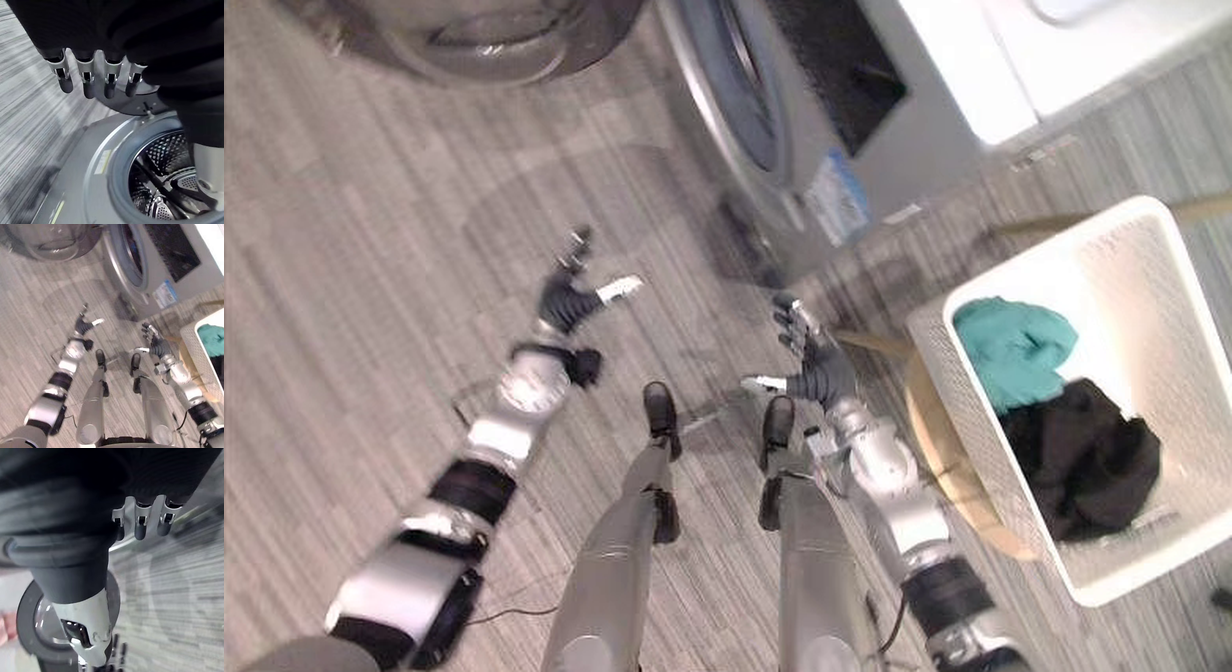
Checking the spot at pixel (206,613) against the spot at pixel (42,578), the one with less depth is the spot at pixel (42,578).
The range from the camera to the spot at pixel (140,569) is 841 millimeters.
The front-to-back separation from the spot at pixel (55,553) back to the spot at pixel (183,581) is 527 millimeters.
The depth at the spot at pixel (223,552) is 487 millimeters.
